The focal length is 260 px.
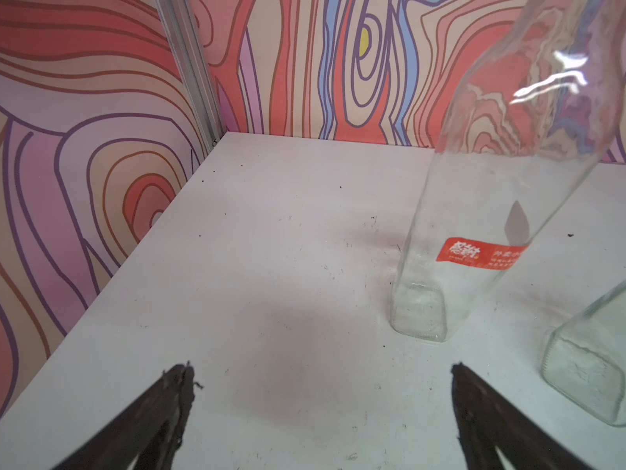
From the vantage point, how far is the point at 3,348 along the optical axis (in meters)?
0.245

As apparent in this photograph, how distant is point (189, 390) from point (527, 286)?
0.313 meters

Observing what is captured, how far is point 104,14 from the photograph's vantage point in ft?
0.968

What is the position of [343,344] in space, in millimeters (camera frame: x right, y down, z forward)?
(28, 92, 238)

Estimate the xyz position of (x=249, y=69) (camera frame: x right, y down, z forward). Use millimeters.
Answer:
(-104, -255, 429)

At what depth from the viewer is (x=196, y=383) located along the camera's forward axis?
222 mm

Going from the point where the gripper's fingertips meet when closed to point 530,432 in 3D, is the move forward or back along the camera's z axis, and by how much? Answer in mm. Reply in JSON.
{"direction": "back", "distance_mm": 32}

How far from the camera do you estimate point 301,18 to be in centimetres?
37.1

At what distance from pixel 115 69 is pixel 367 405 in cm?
43.2

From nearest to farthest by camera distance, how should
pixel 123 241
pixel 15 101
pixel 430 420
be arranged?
pixel 430 420, pixel 15 101, pixel 123 241

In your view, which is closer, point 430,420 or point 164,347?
point 430,420

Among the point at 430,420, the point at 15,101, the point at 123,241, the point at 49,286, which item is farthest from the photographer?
the point at 123,241

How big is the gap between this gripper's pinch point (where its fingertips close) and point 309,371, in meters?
0.141

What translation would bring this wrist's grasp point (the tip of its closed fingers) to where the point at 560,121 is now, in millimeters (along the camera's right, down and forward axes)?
(92, -89, 1)

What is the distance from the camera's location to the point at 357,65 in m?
0.398

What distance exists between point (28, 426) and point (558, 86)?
14.93 inches

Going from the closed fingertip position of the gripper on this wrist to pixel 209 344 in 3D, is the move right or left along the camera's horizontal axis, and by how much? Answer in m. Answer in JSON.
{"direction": "left", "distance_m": 0.096}

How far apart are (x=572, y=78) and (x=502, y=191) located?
43 millimetres

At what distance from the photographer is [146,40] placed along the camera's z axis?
35.0cm

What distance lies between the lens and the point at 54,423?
209 millimetres

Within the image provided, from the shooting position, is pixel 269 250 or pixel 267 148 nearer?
pixel 269 250

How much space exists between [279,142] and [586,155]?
403mm

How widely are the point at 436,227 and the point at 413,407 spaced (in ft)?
0.470

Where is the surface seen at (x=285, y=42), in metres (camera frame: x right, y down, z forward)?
(-0.042, -0.273, 0.395)

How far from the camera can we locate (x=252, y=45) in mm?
405

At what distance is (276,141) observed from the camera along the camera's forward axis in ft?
1.488

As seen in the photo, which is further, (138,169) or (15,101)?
(138,169)
